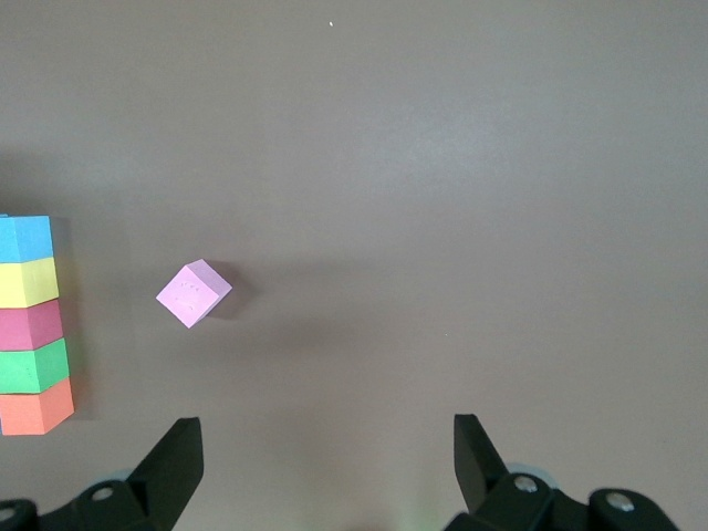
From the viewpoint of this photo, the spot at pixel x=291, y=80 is 22.5 in away.
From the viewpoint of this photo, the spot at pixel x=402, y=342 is 24.6 in away.
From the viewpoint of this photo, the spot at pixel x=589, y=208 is 23.1 in away.
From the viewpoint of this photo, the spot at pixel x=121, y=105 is 22.8 in away.
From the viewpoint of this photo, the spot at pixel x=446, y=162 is 23.0 in away.
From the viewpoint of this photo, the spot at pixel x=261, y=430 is 25.7 in away.
